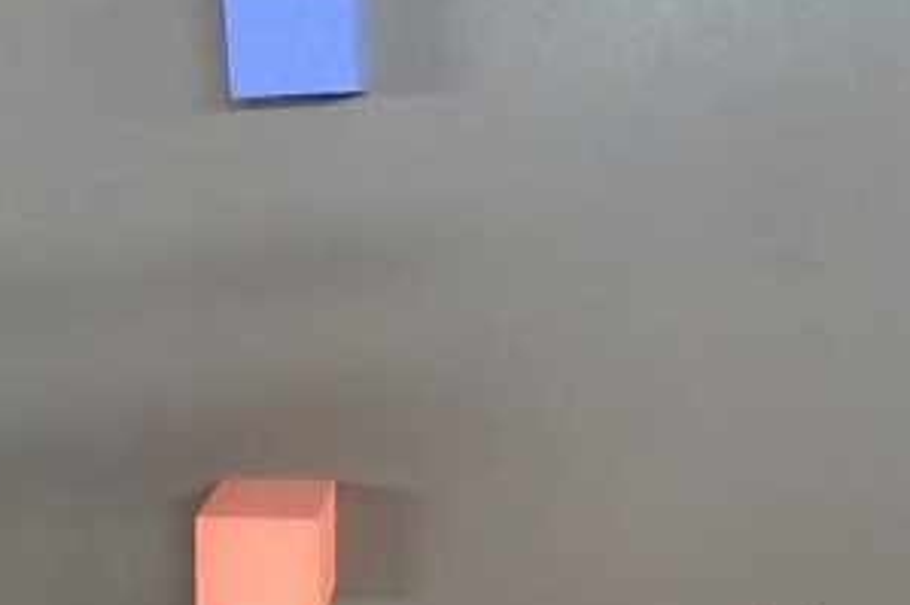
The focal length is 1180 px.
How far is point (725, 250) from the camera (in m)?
0.616
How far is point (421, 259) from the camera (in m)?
0.617
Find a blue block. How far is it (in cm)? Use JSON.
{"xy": [290, 13], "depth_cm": 54.2}
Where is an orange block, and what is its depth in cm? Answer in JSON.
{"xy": [263, 533], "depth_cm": 57.7}
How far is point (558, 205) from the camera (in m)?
0.614
